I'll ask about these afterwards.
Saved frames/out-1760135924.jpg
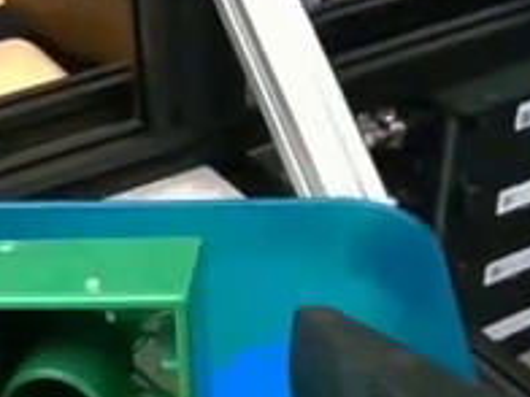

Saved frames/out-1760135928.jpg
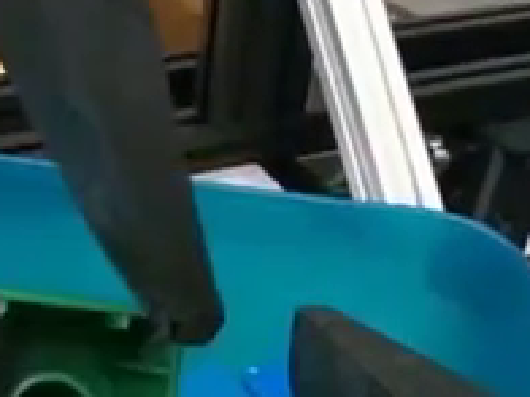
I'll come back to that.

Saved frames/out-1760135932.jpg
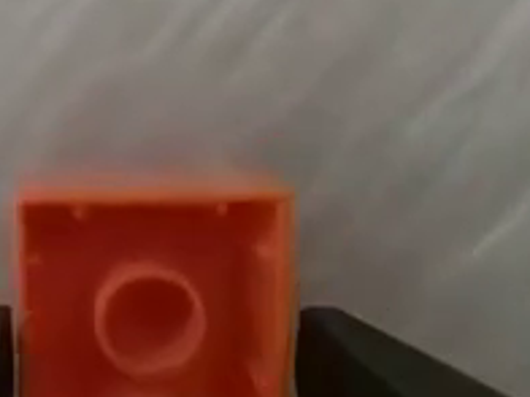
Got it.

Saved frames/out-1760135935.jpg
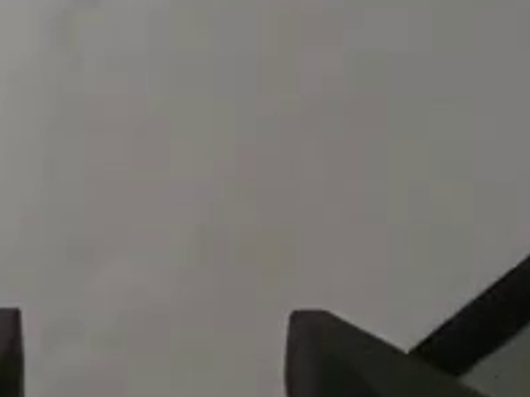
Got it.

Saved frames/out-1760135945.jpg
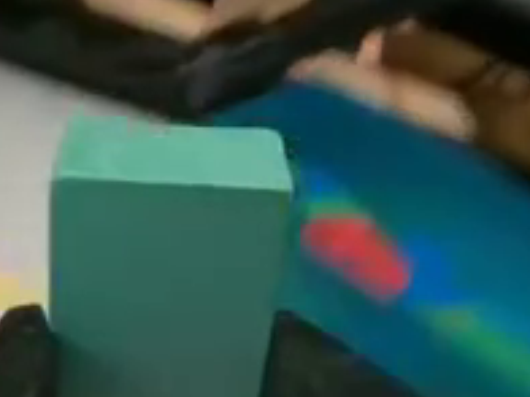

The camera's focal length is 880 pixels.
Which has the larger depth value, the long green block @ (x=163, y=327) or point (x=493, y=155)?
Point (x=493, y=155).
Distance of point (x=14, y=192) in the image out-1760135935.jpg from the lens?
25.6 cm.
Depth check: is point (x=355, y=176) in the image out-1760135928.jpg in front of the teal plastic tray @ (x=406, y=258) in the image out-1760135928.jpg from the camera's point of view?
No.
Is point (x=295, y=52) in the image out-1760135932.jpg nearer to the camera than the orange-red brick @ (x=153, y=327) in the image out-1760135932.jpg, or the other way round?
The orange-red brick @ (x=153, y=327) in the image out-1760135932.jpg.
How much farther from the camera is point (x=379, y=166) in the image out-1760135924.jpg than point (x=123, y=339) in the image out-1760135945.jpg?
31.5 cm.
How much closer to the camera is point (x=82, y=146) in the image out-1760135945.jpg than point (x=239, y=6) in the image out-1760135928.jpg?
22.3 cm.
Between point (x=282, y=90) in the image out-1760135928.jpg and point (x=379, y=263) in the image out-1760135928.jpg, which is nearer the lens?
Point (x=379, y=263) in the image out-1760135928.jpg.
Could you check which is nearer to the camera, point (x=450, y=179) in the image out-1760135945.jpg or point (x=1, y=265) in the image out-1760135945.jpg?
Point (x=1, y=265) in the image out-1760135945.jpg.
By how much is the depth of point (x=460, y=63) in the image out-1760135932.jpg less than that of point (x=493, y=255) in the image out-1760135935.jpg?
16.1 cm.
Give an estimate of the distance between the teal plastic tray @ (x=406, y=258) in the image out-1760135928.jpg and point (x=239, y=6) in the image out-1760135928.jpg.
13.4 cm.
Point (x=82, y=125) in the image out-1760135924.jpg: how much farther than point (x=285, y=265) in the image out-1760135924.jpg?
14.0 cm.
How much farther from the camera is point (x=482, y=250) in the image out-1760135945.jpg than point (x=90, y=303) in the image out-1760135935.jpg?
8.3 cm.
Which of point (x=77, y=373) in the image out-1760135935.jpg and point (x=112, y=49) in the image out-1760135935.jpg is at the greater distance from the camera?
Point (x=77, y=373) in the image out-1760135935.jpg.
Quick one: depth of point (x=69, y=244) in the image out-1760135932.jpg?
9.7 cm.
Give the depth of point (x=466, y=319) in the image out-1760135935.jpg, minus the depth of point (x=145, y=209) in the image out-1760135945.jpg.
21.7 cm.
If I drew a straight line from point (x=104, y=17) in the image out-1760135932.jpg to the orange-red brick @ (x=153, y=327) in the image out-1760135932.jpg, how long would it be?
4.5 cm.
